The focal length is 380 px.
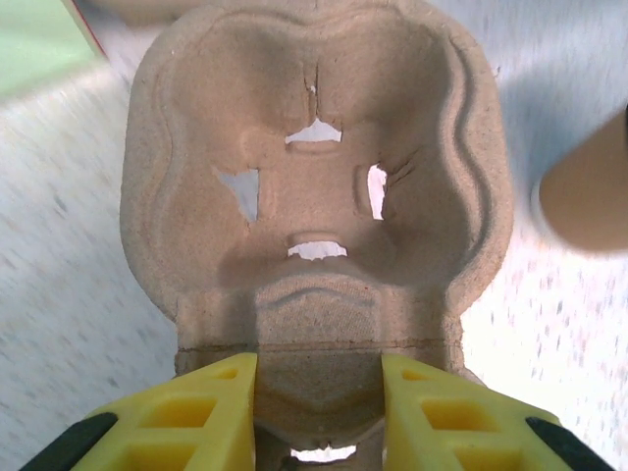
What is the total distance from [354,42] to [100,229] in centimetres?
17.5

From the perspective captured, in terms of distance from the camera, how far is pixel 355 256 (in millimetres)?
135

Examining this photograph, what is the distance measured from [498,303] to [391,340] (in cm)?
16.4

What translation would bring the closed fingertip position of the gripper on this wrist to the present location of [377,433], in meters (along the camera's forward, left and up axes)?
(0.000, -0.014, -0.014)

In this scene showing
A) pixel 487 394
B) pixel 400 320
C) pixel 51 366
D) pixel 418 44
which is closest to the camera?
pixel 487 394

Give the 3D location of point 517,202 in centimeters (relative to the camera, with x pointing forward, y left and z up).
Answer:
(24.7, -13.3, 2.1)

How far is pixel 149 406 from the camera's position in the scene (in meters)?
0.07

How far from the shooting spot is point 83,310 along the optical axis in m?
0.20

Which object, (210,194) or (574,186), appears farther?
(574,186)

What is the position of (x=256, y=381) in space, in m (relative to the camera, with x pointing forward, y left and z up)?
(0.083, 0.013, -0.032)

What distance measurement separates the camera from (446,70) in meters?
0.11

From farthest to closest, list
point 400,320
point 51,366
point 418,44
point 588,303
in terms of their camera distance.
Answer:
point 588,303, point 51,366, point 418,44, point 400,320

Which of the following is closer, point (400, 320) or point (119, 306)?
point (400, 320)

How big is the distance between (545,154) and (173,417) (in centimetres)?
27.9

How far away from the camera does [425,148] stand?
11.3cm

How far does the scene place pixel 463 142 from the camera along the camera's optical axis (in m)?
0.10

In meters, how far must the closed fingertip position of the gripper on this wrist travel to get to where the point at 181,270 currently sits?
0.04

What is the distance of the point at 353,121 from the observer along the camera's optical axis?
0.474 feet

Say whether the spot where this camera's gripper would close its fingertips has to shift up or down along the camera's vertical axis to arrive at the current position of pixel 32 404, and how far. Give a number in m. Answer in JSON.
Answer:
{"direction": "down", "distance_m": 0.051}

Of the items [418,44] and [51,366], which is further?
[51,366]

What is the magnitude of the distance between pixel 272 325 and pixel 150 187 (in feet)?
0.16

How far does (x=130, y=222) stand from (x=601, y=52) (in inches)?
14.06

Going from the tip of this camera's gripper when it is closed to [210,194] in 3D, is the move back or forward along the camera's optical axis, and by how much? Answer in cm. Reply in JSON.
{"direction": "forward", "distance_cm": 2.3}

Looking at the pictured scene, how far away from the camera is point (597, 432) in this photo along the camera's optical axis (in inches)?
8.35

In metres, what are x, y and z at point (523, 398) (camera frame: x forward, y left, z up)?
(0.213, -0.118, -0.092)

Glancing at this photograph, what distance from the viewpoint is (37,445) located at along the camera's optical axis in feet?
0.60

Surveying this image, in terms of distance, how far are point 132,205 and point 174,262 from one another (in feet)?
0.06
